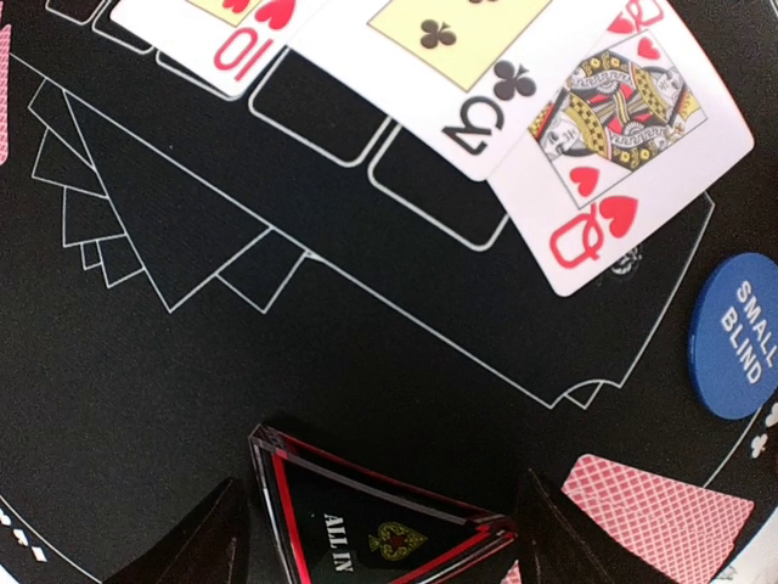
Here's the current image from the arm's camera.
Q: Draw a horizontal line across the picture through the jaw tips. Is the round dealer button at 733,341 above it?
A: yes
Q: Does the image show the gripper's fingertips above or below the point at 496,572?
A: above
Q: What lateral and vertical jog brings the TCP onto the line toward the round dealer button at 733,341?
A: 9.9 cm right / 3.6 cm up
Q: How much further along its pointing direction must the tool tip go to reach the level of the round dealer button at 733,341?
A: 1.1 cm
